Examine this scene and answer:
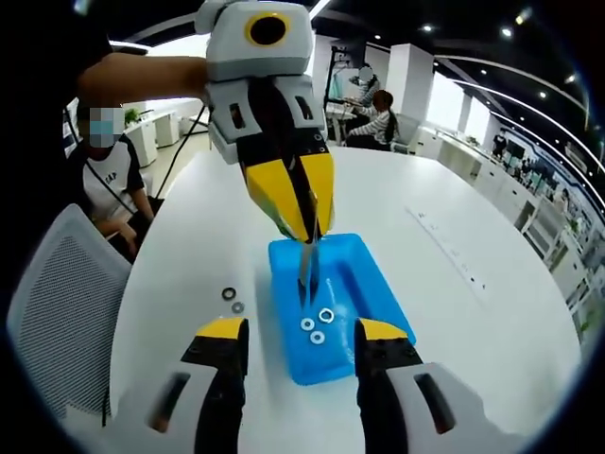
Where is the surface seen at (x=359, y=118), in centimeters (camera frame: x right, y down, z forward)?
(66.3, -133.3, 203.7)

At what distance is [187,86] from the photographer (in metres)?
0.14

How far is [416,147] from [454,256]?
3.46 metres

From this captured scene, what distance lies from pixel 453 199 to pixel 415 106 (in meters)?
4.02

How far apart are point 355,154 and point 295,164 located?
2.253 feet

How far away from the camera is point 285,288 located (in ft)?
0.83

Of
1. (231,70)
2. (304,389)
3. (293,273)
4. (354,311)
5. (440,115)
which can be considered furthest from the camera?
(440,115)

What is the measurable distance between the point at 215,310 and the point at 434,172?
0.92 m

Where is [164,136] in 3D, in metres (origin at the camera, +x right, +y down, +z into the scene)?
(-2.722, -1.854, 2.899)

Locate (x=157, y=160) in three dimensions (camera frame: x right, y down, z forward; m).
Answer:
(-2.470, -1.196, 2.554)

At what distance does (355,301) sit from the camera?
0.791 ft

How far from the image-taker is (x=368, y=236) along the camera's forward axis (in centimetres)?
34.6

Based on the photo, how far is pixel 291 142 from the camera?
0.11 metres

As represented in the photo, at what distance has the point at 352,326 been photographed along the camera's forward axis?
0.21 metres

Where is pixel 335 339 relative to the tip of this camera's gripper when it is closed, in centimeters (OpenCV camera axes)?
(3.2, 6.1, 7.6)

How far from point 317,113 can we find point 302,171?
5.0 cm

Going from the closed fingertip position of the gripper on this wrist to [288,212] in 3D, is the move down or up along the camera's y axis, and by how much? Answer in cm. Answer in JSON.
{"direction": "up", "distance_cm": 7.1}

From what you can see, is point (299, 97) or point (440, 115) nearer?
point (299, 97)

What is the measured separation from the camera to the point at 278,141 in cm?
12.0

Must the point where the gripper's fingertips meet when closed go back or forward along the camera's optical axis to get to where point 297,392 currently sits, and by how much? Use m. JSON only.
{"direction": "forward", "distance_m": 0.027}

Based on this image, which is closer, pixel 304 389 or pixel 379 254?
pixel 304 389

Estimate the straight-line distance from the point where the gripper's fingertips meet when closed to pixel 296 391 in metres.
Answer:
0.10

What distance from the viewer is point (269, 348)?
0.19m

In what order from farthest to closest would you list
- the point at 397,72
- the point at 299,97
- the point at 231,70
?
the point at 397,72 > the point at 299,97 > the point at 231,70

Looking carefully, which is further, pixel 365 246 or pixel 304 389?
pixel 365 246

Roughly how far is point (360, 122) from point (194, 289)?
2.45 m

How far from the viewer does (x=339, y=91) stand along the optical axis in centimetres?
148.9
